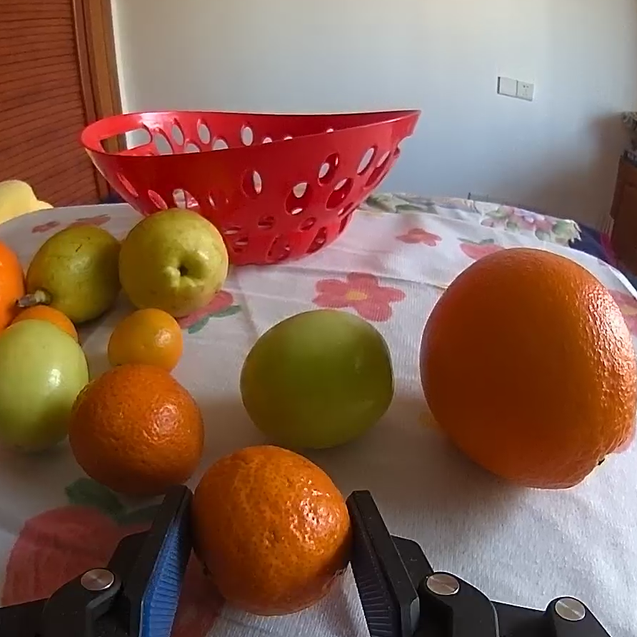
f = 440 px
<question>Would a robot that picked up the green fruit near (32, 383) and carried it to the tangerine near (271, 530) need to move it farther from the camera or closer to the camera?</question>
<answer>Closer</answer>
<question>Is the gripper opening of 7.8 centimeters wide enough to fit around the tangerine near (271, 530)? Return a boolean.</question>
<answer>True</answer>
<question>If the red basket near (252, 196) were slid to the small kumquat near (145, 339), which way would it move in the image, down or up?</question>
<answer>Down</answer>
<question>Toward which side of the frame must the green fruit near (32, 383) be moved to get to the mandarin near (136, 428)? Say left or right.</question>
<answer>Right</answer>
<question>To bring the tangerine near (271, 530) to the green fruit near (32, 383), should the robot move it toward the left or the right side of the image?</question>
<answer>Left</answer>
